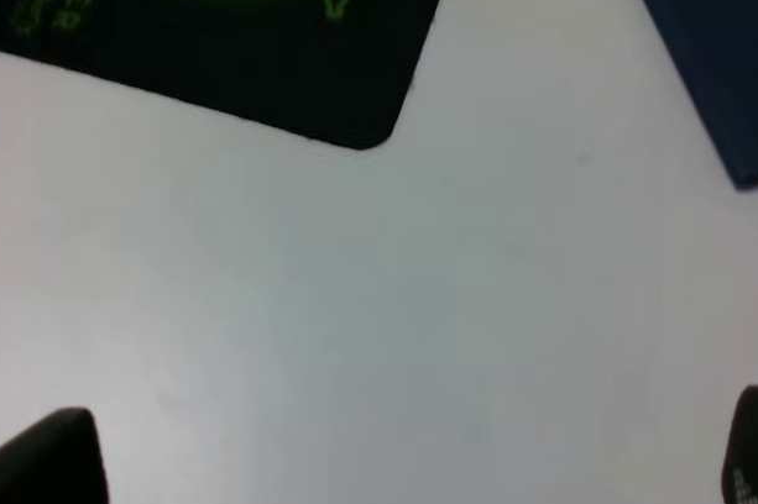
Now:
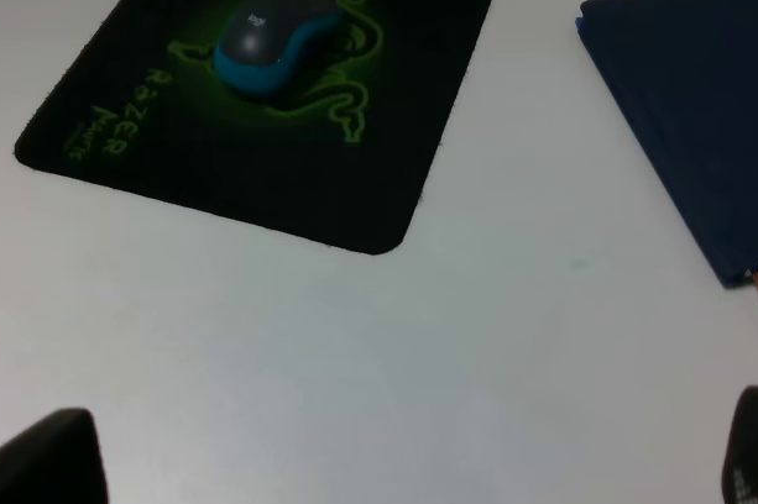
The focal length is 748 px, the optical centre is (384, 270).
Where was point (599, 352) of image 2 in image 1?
[600, 258]
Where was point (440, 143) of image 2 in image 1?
[434, 20]
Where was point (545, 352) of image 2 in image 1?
[543, 258]
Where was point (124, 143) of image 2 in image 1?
[77, 17]
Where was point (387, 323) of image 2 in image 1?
[374, 226]
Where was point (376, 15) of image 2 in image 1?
out of view
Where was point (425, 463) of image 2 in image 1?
[415, 376]
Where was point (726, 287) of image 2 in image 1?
[739, 187]
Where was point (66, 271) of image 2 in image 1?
[20, 164]
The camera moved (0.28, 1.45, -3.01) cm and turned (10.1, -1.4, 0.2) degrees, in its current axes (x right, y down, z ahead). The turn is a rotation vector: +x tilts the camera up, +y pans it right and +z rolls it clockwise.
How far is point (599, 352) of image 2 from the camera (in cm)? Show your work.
Match in image 1: (600, 258)
Lens distortion: small
Corrected for the turn = (600, 258) rotated by (-10.1, 1.4, -0.2) degrees = (623, 391)
Disparity in y = 391 − 352 = 39 px
Pixels from centre = 391 − 270 = 121 px
Depth = (focal length × move down − pixels from centre × move ahead) / disparity = (748 × 1.45 − 121 × (-3.01)) / 39 = (1084.6 − (-364.21)) / 39 = 1448.81 / 39 = 37.1 cm
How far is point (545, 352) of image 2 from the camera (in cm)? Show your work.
Match in image 1: (543, 258)
Lens distortion: small
Corrected for the turn = (543, 258) rotated by (-10.1, 1.4, -0.2) degrees = (565, 391)
Disparity in y = 391 − 352 = 39 px
Pixels from centre = 391 − 270 = 121 px
Depth = (focal length × move down − pixels from centre × move ahead) / disparity = (748 × 1.45 − 121 × (-3.01)) / 39 = (1084.6 − (-364.21)) / 39 = 1448.81 / 39 = 37.1 cm
